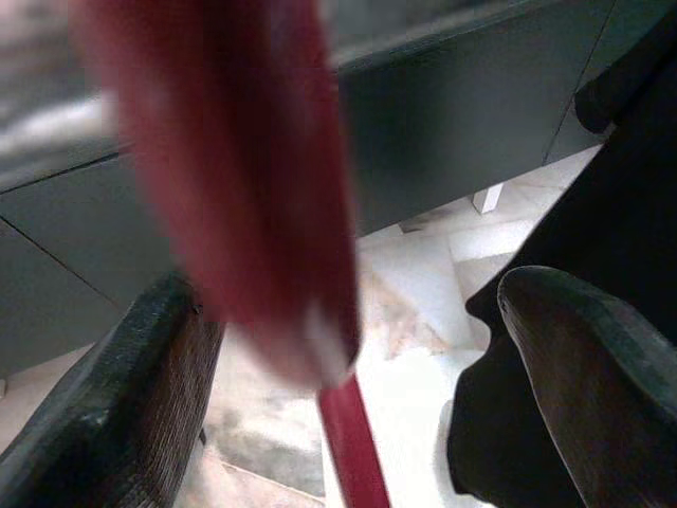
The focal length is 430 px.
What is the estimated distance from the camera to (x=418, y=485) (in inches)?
28.43

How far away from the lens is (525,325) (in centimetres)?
9.2

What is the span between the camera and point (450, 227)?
3.173ft

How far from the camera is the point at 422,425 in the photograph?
30.29 inches

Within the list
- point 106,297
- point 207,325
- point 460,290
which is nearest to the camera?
point 207,325

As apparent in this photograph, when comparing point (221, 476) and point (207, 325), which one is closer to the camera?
point (207, 325)

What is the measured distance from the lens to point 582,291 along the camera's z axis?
0.251 ft

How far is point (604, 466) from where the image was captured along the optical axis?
2.65 inches

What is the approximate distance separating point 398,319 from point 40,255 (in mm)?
611

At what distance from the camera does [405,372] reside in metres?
0.82

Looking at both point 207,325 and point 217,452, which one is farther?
point 217,452

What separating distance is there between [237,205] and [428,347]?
31.94 inches

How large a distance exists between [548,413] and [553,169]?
3.467 ft

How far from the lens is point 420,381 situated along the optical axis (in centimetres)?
80.9

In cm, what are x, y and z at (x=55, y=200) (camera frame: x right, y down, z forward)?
(-28.8, -5.2, 42.5)

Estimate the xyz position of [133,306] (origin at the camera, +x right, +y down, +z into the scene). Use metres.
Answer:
(-0.034, 0.009, 0.070)

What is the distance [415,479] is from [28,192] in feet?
2.27

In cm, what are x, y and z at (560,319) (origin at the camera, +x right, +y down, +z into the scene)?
(3.9, 1.2, 7.7)

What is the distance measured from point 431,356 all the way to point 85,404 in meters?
0.82

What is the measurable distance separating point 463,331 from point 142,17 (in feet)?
2.80

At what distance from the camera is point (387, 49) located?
433 millimetres

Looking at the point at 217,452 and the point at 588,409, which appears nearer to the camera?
the point at 588,409

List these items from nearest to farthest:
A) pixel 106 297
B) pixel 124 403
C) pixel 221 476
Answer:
pixel 124 403 → pixel 106 297 → pixel 221 476
